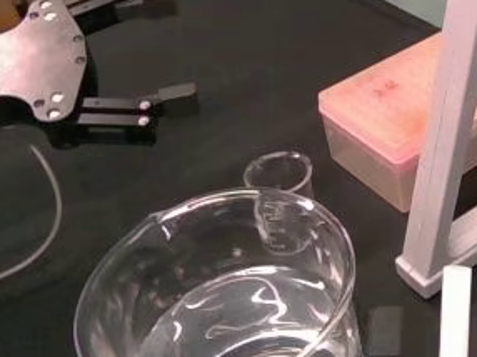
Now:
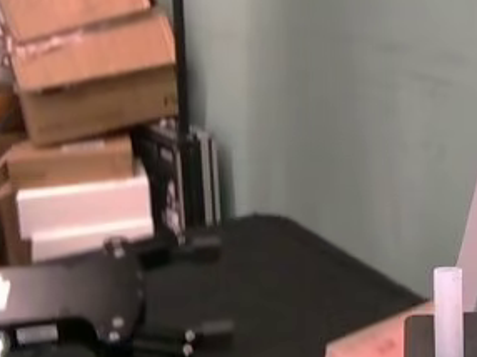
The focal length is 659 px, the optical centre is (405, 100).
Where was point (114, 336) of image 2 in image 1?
[54, 114]
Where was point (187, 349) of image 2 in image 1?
[144, 120]
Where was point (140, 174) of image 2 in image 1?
out of view
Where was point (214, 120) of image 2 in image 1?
out of view
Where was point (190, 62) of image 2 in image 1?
out of view
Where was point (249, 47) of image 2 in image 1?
out of view
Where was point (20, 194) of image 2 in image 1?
out of view
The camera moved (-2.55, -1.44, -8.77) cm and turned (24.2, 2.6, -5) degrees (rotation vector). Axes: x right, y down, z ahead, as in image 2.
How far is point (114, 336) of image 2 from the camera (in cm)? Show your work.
Match in image 1: (54, 114)
Lens distortion: small
Corrected for the turn = (54, 114) rotated by (-24.2, -2.6, 5) degrees = (-35, 379)
Disparity in x = -35 − 114 = -149 px
Pixels from centre = -35 − 405 = -440 px
Depth = (focal length × move right − pixels from centre × move ahead) / disparity = (659 × (-2.55) − (-440) × (-8.77)) / (-149) = (-1680.45 − 3858.8) / (-149) = -5539.25 / (-149) = 37.2 cm
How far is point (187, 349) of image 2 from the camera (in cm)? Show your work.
Match in image 1: (144, 120)
Lens distortion: small
Corrected for the turn = (144, 120) rotated by (-24.2, -2.6, 5) degrees = (65, 395)
Disparity in x = 65 − 187 = -122 px
Pixels from centre = 65 − 405 = -340 px
Depth = (focal length × move right − pixels from centre × move ahead) / disparity = (659 × (-2.55) − (-340) × (-8.77)) / (-122) = (-1680.45 − 2981.8) / (-122) = -4662.25 / (-122) = 38.2 cm
